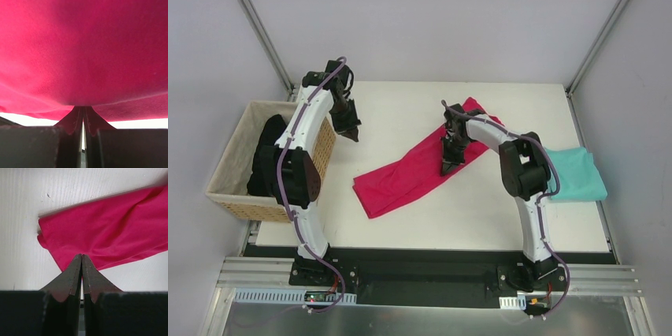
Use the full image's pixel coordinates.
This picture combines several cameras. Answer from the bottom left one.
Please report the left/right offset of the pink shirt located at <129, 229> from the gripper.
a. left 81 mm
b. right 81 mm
b. right 81 mm
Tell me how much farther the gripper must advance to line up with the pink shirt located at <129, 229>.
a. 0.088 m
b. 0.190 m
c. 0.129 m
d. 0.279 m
c. 0.129 m
